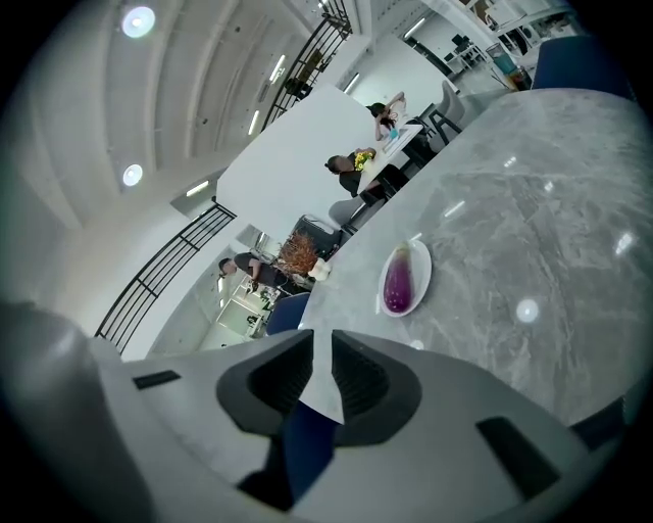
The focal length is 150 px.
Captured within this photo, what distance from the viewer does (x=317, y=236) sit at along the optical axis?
11.097 ft

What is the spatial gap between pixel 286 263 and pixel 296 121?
10.141 ft

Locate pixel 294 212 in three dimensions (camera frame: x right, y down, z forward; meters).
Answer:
(-0.795, -1.151, 3.764)

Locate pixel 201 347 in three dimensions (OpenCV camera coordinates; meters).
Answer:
(-5.267, 3.780, 4.946)

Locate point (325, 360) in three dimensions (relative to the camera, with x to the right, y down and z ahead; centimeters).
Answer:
(0.0, 27.6, 37.7)

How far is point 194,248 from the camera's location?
341.1cm

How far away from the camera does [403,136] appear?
903 mm

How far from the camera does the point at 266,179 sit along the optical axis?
130.87 inches

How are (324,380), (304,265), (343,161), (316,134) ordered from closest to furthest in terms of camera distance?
(324,380), (304,265), (343,161), (316,134)

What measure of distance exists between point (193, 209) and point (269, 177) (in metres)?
3.518

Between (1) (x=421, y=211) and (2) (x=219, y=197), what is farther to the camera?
(2) (x=219, y=197)

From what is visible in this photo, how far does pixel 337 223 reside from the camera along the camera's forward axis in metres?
1.710

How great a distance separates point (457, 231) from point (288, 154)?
3.474 meters

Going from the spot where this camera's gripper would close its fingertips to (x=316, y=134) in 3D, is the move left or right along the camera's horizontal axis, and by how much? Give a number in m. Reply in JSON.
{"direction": "left", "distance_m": 0.161}

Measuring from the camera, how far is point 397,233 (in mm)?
423

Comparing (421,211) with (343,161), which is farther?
(343,161)

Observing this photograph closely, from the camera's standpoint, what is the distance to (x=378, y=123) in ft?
5.309

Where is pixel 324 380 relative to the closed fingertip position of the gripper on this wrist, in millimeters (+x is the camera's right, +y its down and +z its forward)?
(5, 252, 221)

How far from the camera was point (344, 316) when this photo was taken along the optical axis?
42.9cm

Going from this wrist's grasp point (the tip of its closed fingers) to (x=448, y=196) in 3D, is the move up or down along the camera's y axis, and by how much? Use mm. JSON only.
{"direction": "up", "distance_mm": 201}

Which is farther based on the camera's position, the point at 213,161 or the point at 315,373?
the point at 213,161

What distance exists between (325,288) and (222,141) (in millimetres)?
8356

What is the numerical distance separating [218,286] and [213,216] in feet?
8.097

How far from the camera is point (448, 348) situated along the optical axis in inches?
6.14

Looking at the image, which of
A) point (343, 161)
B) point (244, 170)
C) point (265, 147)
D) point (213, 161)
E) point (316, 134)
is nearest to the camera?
point (343, 161)

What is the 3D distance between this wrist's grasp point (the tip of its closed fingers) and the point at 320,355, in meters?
0.383

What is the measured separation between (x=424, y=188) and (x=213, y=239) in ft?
15.776
